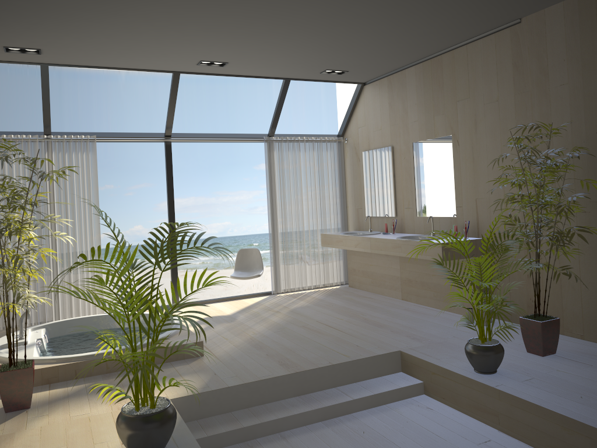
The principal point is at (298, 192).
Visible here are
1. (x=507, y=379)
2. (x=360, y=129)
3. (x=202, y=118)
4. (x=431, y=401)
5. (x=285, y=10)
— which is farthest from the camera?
(x=202, y=118)

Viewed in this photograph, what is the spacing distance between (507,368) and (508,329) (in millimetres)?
1077

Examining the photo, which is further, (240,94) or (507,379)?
(240,94)

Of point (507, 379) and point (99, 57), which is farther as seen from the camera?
point (99, 57)

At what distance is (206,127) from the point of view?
1684 centimetres

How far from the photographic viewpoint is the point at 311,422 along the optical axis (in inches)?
137

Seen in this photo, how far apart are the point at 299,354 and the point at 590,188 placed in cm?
266

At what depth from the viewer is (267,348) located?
439 cm

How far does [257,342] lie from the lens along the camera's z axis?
459cm

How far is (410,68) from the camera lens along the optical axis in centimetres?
600

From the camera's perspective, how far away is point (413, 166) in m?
6.02

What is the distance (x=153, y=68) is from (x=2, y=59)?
4.70 feet

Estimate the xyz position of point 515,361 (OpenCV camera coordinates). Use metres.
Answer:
(1.57, 1.22, 3.74)

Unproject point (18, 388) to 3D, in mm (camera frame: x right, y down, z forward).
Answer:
(-1776, 1237, 3273)

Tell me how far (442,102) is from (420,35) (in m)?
0.89

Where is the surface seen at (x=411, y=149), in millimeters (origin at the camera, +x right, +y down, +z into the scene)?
(1322, -508, 6047)

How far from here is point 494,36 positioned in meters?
4.87

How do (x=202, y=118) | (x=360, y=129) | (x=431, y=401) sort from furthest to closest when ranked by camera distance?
(x=202, y=118) > (x=360, y=129) > (x=431, y=401)

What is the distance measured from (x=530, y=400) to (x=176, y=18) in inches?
145

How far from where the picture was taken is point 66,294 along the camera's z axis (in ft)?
18.8

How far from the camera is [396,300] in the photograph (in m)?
6.13

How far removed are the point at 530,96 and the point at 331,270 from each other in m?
3.63
